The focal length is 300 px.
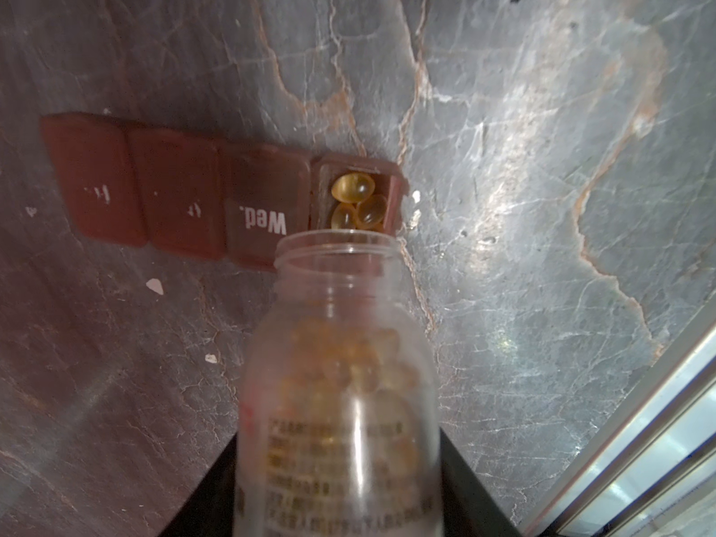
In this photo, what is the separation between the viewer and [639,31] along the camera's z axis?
8.7cm

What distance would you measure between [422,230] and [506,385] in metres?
0.093

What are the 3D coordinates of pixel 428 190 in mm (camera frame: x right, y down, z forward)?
(25, -26, 111)

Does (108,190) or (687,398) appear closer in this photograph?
(108,190)

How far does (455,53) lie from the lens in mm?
91

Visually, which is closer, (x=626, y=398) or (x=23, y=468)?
(x=626, y=398)

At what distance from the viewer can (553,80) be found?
0.093m

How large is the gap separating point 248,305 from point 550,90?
0.139 m

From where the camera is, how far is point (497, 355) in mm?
148

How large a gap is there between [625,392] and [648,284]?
59mm

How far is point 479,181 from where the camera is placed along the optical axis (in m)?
0.109

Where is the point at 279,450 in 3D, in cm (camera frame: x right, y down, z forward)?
(-1.5, 3.3, 5.7)

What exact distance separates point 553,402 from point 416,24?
169 mm

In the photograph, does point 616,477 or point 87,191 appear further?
point 616,477

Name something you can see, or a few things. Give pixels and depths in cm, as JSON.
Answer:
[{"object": "open container", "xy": [392, 195], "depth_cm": 9.4}]

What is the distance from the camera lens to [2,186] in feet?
0.397

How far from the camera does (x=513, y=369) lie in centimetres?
15.2

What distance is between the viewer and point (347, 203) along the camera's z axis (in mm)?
96
